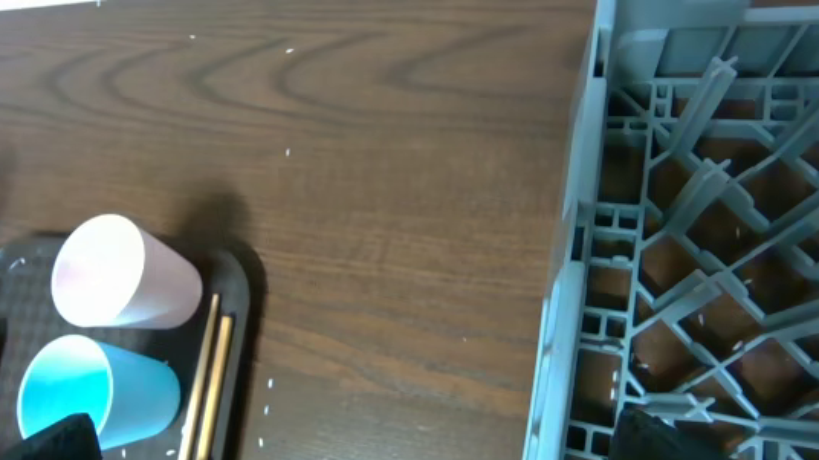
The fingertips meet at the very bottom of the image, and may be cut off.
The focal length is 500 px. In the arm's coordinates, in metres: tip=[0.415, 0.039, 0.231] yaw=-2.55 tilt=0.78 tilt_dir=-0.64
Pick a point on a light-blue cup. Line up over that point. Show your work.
Light-blue cup: at (86, 376)
Going straight down, the gripper lands at: (477, 434)
Error right in the image ≈ -0.264 m
Error up in the image ≈ 0.035 m
Image right, in the arm's axes = (cos(yaw), sin(yaw)) = (cos(-2.55), sin(-2.55)) = (-0.830, -0.558)
Image up, in the arm's axes = (-sin(yaw), cos(yaw)) = (0.558, -0.830)
Move = error right × image right + error up × image up = -0.264 × (-0.830, -0.558) + 0.035 × (0.558, -0.830) = (0.239, 0.118) m
Target = tip + move = (0.415, 0.039) + (0.239, 0.118) = (0.654, 0.157) m
Length of the move = √(0.239² + 0.118²) = 0.267 m
Lined up already (within 0.02 m)? 0.267 ≥ 0.02, so no
